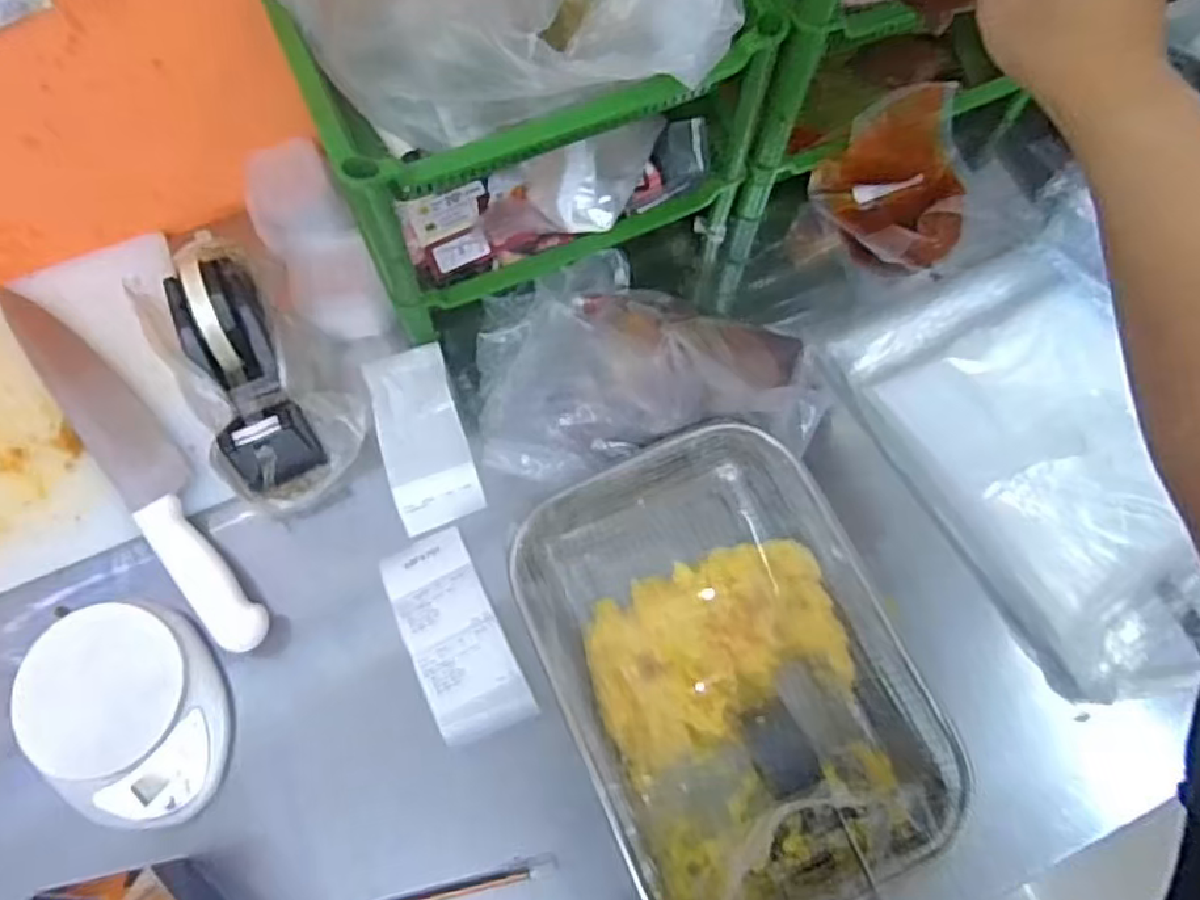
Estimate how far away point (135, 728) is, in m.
0.540
